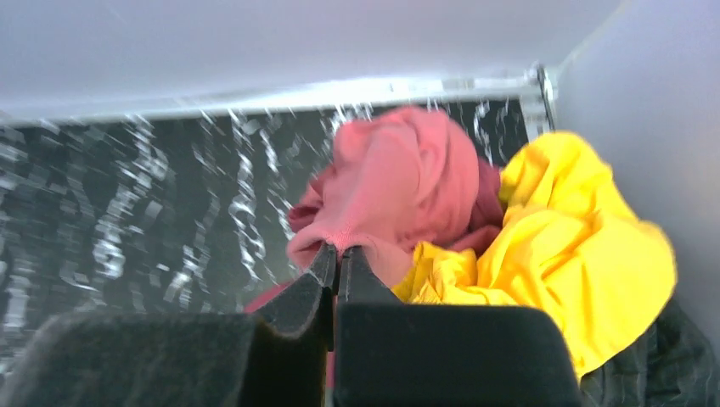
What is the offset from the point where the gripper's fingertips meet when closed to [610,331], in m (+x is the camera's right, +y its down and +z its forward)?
(0.185, 0.071, 0.108)

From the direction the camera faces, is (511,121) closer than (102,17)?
No

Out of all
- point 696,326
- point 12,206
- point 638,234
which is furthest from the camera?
point 12,206

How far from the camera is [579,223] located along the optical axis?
28.6 cm

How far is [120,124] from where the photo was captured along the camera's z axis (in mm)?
462

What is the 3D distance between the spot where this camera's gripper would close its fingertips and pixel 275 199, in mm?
321

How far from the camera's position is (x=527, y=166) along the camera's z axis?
37.1 centimetres

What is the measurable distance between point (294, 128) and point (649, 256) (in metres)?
0.39

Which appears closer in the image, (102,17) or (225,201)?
(102,17)

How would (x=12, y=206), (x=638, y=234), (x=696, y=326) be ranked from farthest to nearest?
(x=12, y=206), (x=696, y=326), (x=638, y=234)

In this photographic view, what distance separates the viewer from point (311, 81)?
0.49 m

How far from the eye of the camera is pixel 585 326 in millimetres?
264

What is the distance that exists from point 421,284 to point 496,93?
13.41 inches

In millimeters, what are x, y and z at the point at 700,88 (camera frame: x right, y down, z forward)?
(311, -109, 334)

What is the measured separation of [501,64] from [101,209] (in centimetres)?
55.1

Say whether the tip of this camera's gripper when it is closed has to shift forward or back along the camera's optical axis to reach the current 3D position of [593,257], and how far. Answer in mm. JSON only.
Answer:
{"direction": "forward", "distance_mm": 119}

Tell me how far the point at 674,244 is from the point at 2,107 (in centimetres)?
78.5

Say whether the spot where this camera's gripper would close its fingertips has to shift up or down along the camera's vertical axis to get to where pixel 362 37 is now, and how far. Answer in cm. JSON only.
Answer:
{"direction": "up", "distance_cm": 21.5}

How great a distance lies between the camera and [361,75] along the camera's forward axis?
492 mm

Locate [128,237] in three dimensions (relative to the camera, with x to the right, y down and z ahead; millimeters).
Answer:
(-274, 36, 430)

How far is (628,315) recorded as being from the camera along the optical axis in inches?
10.10

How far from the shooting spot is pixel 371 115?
0.49 meters

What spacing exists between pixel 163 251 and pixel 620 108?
0.56 metres

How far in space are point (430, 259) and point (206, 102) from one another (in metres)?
0.36

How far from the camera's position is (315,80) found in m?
0.49

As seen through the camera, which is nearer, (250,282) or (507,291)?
(507,291)

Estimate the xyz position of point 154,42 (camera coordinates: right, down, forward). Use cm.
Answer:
(-22.3, -17.8, 39.5)
